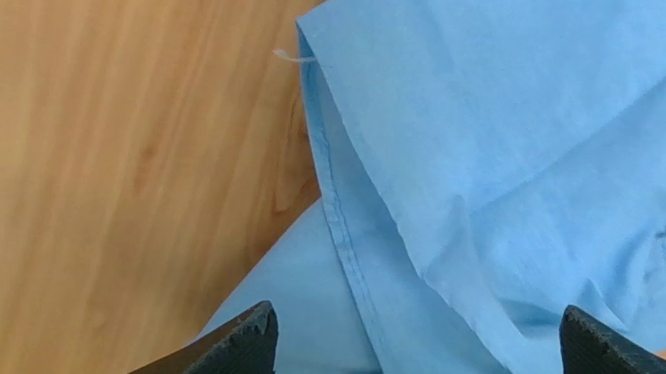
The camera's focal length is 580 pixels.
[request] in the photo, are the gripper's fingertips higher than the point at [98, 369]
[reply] yes
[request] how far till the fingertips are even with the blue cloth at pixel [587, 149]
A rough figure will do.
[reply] approx. 113mm
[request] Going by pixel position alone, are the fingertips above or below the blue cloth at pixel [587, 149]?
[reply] below
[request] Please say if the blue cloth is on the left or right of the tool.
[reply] right
